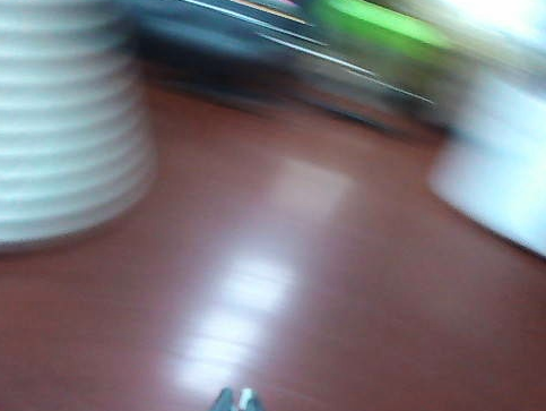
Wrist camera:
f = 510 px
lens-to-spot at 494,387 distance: 10.2 inches.
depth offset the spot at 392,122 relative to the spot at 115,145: 6.1 inches.
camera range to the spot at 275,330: 9.8 inches.
